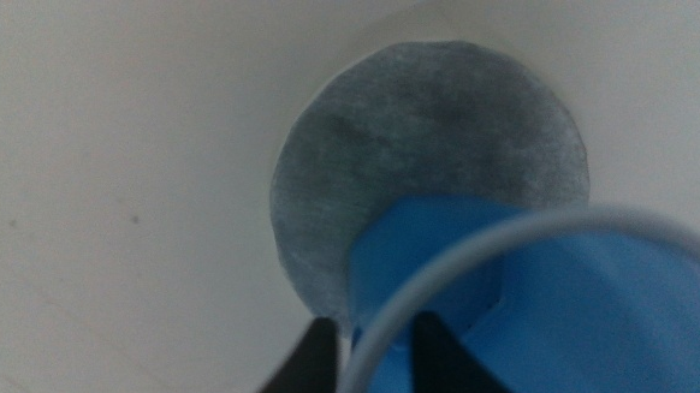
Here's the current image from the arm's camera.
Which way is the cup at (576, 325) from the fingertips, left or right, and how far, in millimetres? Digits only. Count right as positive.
+62
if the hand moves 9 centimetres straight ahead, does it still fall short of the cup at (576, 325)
No
